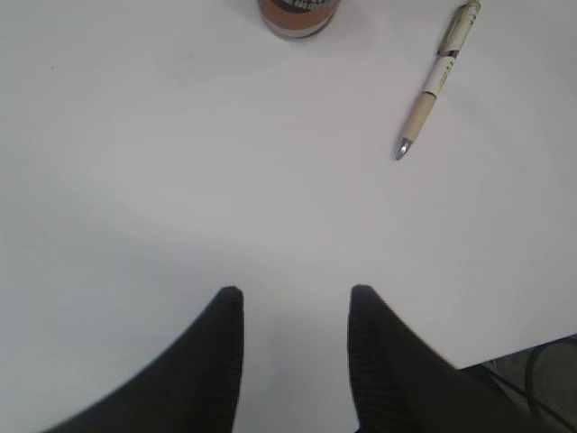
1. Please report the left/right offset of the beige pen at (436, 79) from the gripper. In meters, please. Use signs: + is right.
0.107
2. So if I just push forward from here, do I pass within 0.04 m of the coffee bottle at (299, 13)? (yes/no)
No
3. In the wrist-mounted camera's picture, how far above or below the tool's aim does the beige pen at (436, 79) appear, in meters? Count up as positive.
0.038
